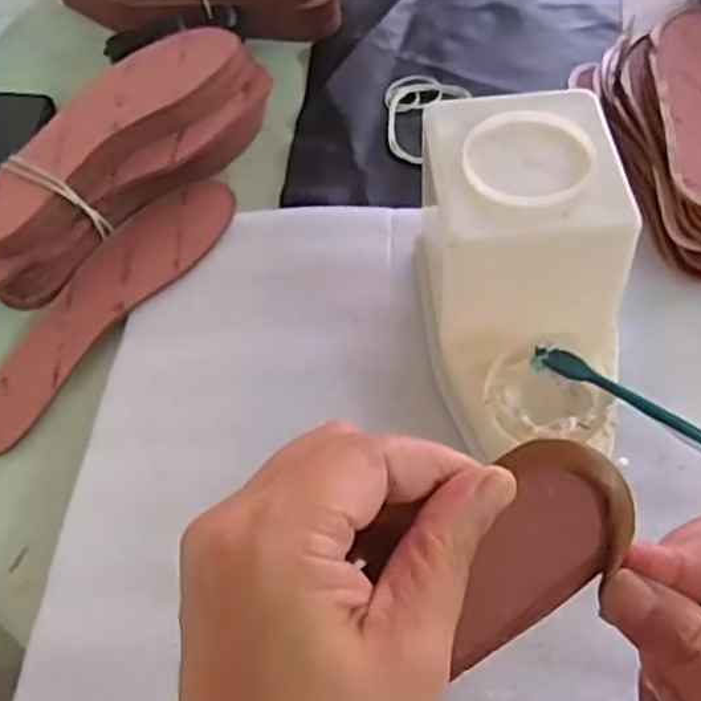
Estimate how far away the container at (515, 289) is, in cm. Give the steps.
Edge pixels: (494, 96), (508, 451)
Real span: about 19.8 cm
Apparent span = sqrt((508 - 494)^2 + (451 - 96)^2) = 355 px
Focal length: about 770 px
Distance from the camera = focal length * real span / apparent span = 770 * 19.8 / 355 = 42.9 cm
